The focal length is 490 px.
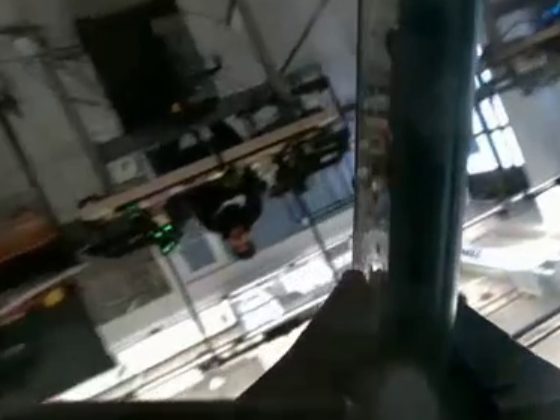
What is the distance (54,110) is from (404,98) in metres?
2.84

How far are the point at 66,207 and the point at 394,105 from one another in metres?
2.88

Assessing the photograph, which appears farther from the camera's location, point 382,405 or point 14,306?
point 14,306

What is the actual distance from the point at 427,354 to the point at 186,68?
259.0cm

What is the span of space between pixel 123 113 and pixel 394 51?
8.240 ft

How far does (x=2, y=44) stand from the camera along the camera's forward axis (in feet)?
7.36

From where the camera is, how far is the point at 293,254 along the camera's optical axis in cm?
400.7

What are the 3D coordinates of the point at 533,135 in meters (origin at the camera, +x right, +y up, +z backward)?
(2.008, 0.592, -3.647)

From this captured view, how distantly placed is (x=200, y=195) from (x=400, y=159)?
9.004 ft

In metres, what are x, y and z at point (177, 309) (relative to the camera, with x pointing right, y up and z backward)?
(-0.752, -0.755, -3.850)

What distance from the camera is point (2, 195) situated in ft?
8.76

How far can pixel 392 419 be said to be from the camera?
69 mm

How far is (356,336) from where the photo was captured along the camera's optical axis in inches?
3.03

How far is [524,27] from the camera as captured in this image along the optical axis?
297.1cm

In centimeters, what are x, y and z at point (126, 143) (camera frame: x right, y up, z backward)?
(-75.3, 33.5, -260.4)

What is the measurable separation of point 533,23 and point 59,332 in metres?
3.33

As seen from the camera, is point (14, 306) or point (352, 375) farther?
point (14, 306)

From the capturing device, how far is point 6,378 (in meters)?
2.71

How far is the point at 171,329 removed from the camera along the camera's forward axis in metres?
3.85

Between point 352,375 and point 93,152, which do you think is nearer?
point 352,375

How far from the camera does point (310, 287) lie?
4.08 m
